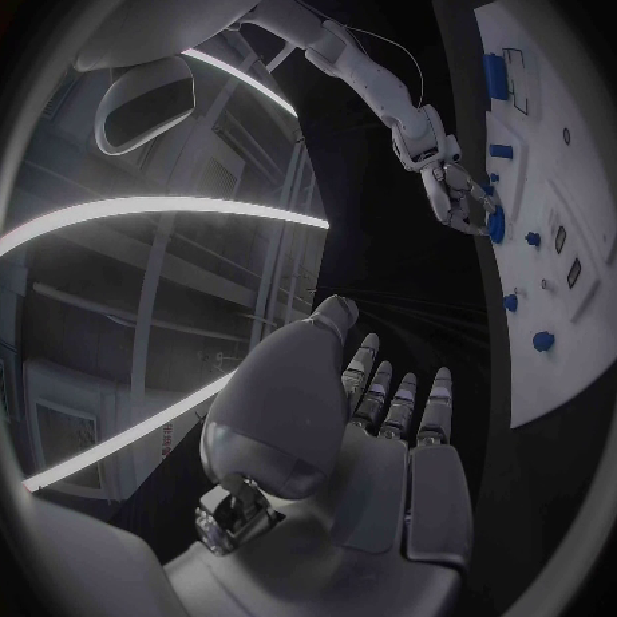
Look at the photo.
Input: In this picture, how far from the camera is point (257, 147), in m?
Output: About 2.757 m from the camera.
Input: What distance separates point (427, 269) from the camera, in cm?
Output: Point (427, 269) sits about 101.6 cm away.
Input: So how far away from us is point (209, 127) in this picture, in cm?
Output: Depth: 208.6 cm.
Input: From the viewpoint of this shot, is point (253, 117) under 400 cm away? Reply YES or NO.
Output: YES
